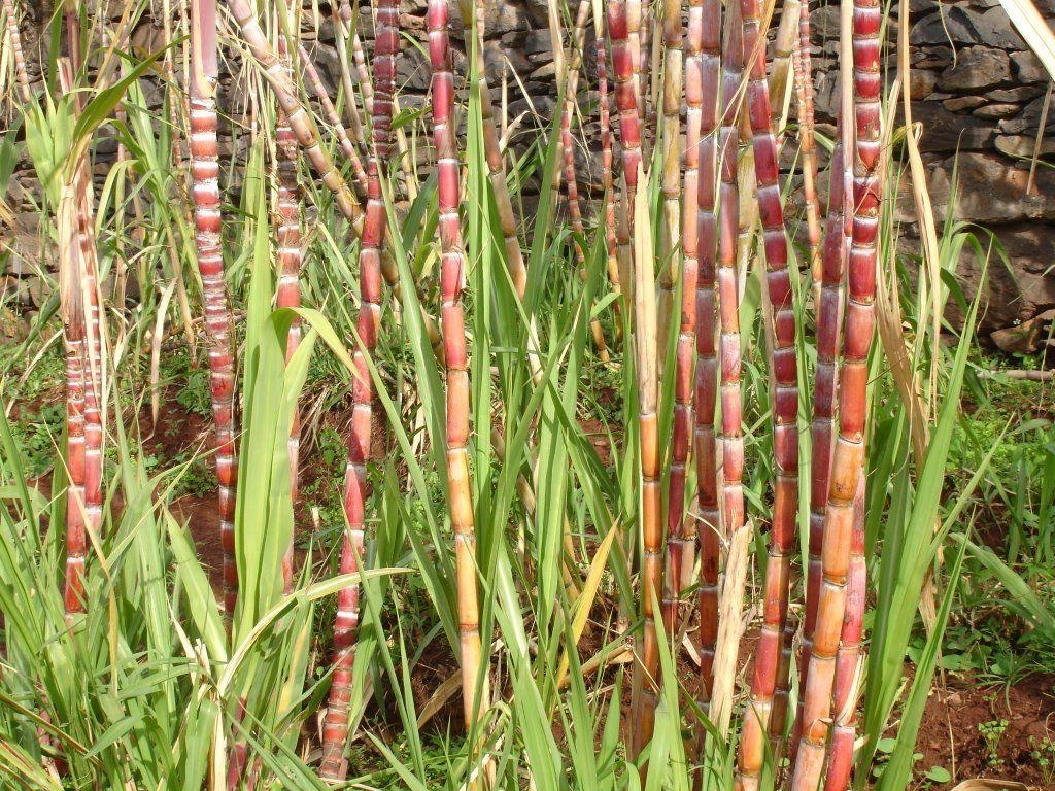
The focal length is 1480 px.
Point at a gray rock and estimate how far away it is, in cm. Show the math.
Pixel: (966, 29)
Opposite edges: (914, 27), (1020, 36)
Span in pixels = sqrt((1020 - 914)^2 + (36 - 27)^2) = 106 px
Physical span: about 28.0 cm
Distance from the camera = focal length * physical span / span in pixels = 1480 * 28.0 / 106 = 390.9 cm
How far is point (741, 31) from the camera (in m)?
1.703
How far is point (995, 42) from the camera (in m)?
3.843
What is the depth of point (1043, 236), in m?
3.909
